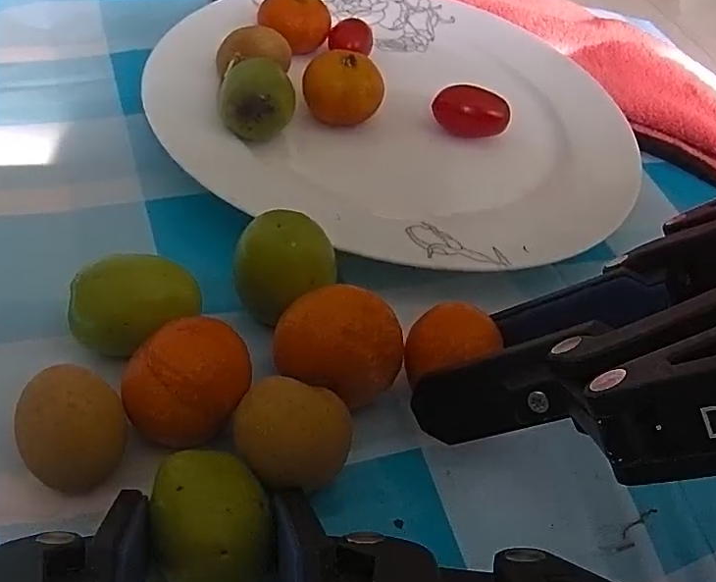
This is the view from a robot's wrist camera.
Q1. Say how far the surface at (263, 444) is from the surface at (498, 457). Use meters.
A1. 0.071 m.

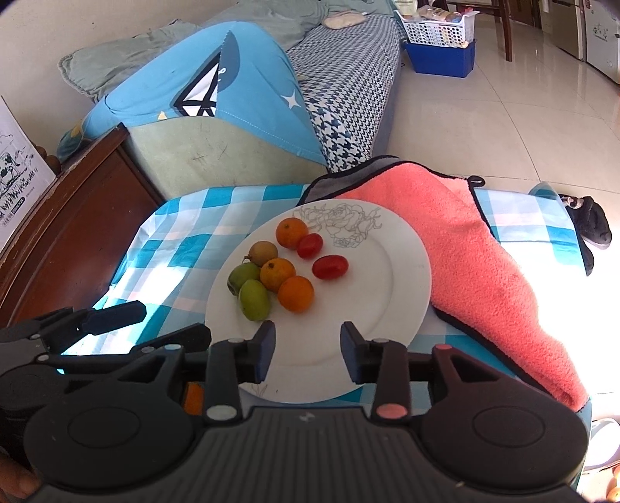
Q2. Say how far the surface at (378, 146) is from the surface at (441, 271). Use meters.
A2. 0.576 m.

